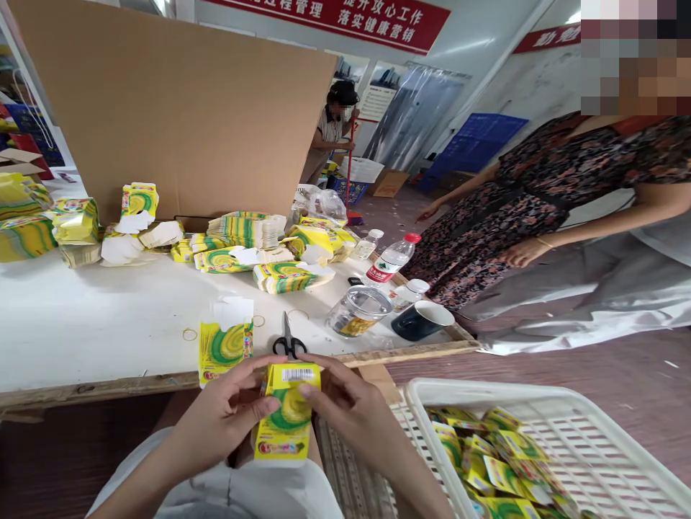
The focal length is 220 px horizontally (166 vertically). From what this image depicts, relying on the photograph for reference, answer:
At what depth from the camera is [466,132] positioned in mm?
4666

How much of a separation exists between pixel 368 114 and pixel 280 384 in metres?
5.45

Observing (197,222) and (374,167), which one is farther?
(374,167)

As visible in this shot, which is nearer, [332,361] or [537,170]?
[332,361]

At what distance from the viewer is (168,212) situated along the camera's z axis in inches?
21.79

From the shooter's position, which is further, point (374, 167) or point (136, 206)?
point (374, 167)

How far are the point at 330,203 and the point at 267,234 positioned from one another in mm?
526

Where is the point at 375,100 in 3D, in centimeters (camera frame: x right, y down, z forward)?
(44.9, -358.7, 415.0)

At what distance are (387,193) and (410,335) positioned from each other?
12.864ft

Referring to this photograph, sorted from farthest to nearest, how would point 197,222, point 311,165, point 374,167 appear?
point 374,167, point 311,165, point 197,222

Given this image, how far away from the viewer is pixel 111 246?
374 mm

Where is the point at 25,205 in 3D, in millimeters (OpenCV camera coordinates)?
(-787, -183, 321)

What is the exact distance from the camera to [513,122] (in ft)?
14.32

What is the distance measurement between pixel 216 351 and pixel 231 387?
0.433 feet

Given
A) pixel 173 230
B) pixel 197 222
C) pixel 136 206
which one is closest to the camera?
pixel 136 206

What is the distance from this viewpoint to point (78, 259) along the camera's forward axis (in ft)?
1.12

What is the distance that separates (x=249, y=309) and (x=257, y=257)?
178 millimetres

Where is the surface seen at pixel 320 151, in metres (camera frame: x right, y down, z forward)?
(-0.220, -1.258, 1.997)

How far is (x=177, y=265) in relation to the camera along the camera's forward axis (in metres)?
0.49

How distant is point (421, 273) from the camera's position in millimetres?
1281

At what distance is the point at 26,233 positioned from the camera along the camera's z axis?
0.983 ft

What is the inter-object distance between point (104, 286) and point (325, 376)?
52.4cm

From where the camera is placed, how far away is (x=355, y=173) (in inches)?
123.01
